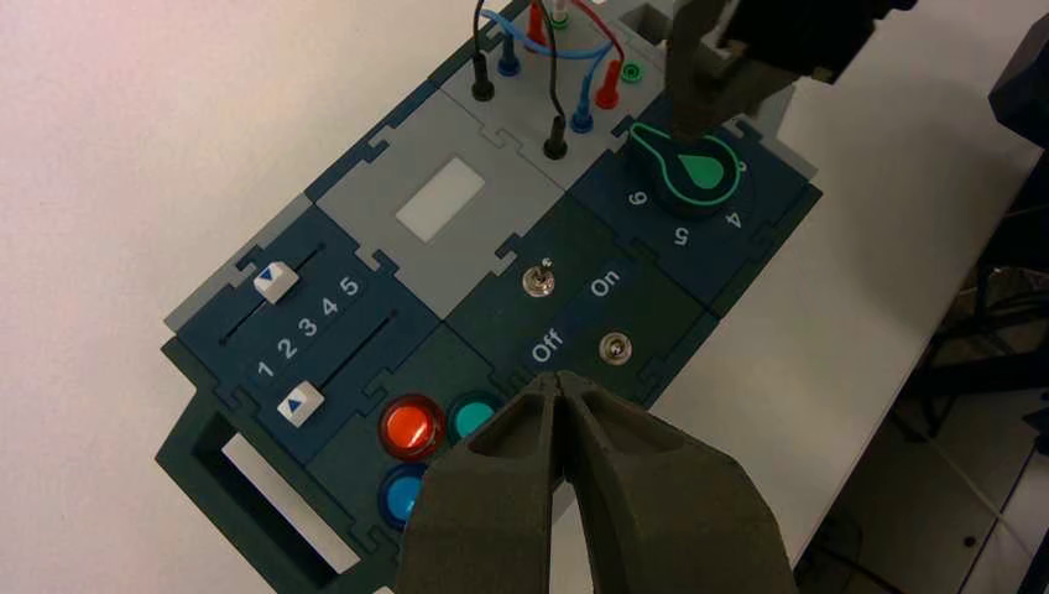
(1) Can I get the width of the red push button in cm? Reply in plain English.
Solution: My estimate is 3.2 centimetres.
